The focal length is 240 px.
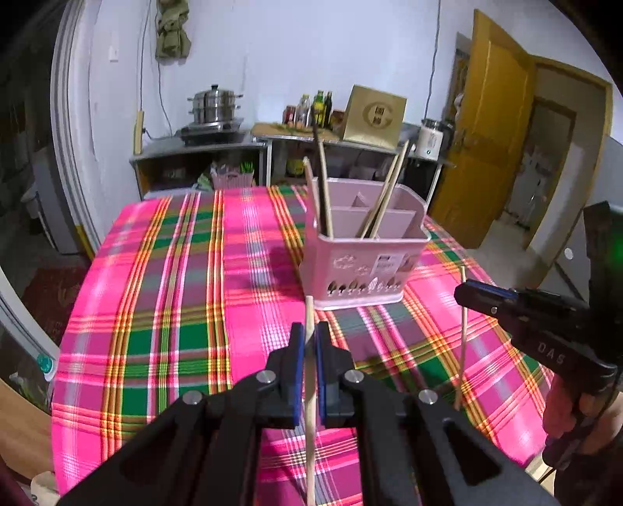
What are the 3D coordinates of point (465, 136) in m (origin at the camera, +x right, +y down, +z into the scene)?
(1.008, -0.840, 1.123)

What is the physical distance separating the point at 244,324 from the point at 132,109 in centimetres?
125.8

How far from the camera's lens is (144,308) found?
27.0 centimetres

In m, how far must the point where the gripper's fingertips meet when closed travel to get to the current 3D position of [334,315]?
0.18

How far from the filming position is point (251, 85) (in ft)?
3.76

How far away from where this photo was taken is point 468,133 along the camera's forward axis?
1109 mm

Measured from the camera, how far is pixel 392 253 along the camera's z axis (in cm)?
27.0

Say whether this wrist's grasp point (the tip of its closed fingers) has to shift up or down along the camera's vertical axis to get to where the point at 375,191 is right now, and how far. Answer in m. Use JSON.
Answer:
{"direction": "up", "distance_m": 0.140}

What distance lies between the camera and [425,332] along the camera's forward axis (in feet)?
0.96

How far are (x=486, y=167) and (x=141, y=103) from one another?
225.9 centimetres

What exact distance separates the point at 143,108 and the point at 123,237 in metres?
1.06

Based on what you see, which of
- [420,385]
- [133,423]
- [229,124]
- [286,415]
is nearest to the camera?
[286,415]

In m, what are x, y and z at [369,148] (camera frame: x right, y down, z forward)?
(0.309, -0.599, 1.070)

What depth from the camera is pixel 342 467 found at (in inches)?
6.50

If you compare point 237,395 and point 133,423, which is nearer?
point 237,395

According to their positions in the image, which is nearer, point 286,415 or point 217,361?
point 286,415

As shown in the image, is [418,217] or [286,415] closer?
[286,415]

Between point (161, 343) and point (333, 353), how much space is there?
242mm

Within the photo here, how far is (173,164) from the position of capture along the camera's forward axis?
111.5cm

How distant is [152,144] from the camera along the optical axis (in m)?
1.02

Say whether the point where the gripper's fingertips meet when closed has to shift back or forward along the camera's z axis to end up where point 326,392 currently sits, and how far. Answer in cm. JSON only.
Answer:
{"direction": "back", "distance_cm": 5.7}

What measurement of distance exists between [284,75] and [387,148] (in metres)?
0.80

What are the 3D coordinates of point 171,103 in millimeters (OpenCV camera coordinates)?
(-890, -1069, 1094)

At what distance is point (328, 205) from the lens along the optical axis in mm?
234

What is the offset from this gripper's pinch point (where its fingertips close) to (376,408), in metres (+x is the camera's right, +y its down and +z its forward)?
(0.021, 0.009, -0.069)

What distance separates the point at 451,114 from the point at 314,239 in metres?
1.89

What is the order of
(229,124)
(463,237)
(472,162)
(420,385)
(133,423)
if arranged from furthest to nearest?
(463,237)
(472,162)
(229,124)
(420,385)
(133,423)
